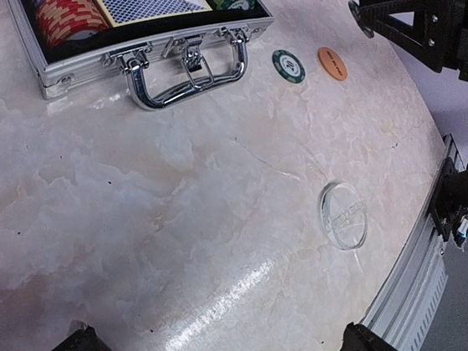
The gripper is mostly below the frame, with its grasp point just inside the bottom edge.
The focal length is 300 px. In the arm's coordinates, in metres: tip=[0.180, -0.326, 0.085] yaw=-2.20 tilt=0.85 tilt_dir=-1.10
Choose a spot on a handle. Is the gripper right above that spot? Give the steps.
Handle: at (184, 91)
Where the gripper would land: (156, 320)
Gap right in the image: about 0.010 m
Gap up in the image: about 0.149 m
Image right, in the arm's axes = (cos(yaw), sin(yaw)) = (cos(-2.20), sin(-2.20)) = (-0.589, -0.808)
Image up, in the arm's axes = (-sin(yaw), cos(yaw)) = (0.808, -0.589)
Move = gap right * image right + gap up * image up = 0.010 * (-0.589, -0.808) + 0.149 * (0.808, -0.589) = (0.115, -0.096) m
Goal = tip + move = (0.180, -0.326) + (0.115, -0.096) = (0.295, -0.422) m
Length of the move = sqrt(0.115^2 + (-0.096)^2) = 0.150 m
Lined up (within 0.02 m)? 0.150 >= 0.02, so no
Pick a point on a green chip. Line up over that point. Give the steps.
Green chip: at (287, 66)
Where the gripper would land: (156, 320)
Gap right in the image: about 0.119 m
Gap up in the image: about 0.224 m
Image right, in the arm's axes = (cos(yaw), sin(yaw)) = (cos(-2.20), sin(-2.20)) = (-0.589, -0.808)
Image up, in the arm's axes = (-sin(yaw), cos(yaw)) = (0.808, -0.589)
Move = gap right * image right + gap up * image up = 0.119 * (-0.589, -0.808) + 0.224 * (0.808, -0.589) = (0.111, -0.228) m
Goal = tip + move = (0.180, -0.326) + (0.111, -0.228) = (0.291, -0.554) m
Length of the move = sqrt(0.111^2 + (-0.228)^2) = 0.254 m
Lined up before moving (within 0.02 m)? 0.254 >= 0.02, so no
